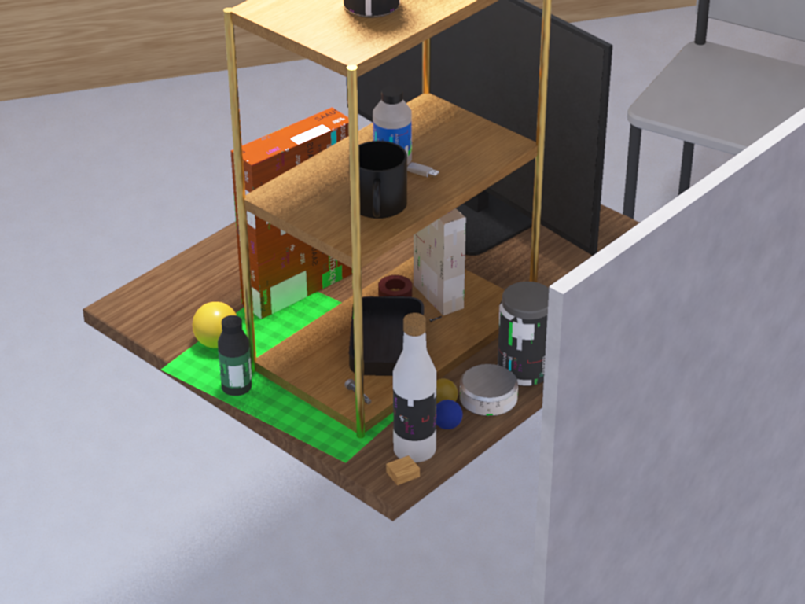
The jar at (x=523, y=331) has a depth from the camera of 2.60 metres.
Taking depth into account, the mug at (x=382, y=179) and the block at (x=402, y=470) are 0.41 metres apart.
The bottle at (x=234, y=357) lies at roughly 2.61 metres from the camera.
Of the two, the mug at (x=382, y=179) and the point at (x=776, y=57), the one nearest the camera is the mug at (x=382, y=179).
Comparing the point at (x=189, y=443) with the point at (x=608, y=176), the nearer to the camera is the point at (x=189, y=443).
The distance between the lens and the point at (x=216, y=281) is 2.88 metres.
